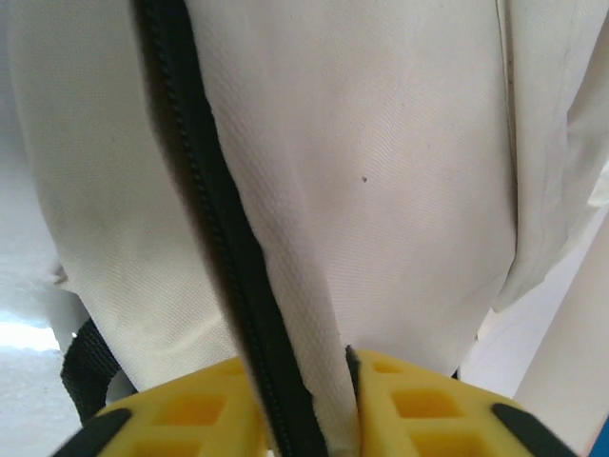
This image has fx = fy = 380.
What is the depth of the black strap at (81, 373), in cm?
12.0
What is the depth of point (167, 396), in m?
0.07
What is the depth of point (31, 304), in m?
0.12
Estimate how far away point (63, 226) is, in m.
0.11
